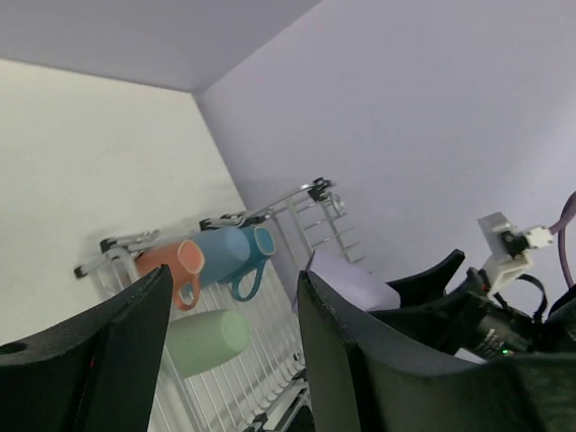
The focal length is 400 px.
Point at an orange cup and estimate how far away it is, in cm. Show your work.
Location: (184, 259)
Endpoints: (154, 247), (199, 286)
Size in pixels = √((199 − 154)² + (286 − 247)²) = 60 px
Actual size ≈ 7.7 cm
Depth = focal length × actual size / size in pixels = 400 × 7.7 / 60 = 51.3 cm
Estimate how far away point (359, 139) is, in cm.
83.3
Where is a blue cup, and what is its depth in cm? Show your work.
Location: (225, 247)
Endpoints: (218, 229), (227, 276)
Size in pixels = √((227 − 218)² + (276 − 229)²) = 48 px
Actual size ≈ 6.9 cm
Depth = focal length × actual size / size in pixels = 400 × 6.9 / 48 = 57.5 cm
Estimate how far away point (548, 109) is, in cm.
67.9
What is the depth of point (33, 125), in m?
0.550
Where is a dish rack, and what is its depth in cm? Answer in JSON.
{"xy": [213, 414], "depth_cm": 60.5}
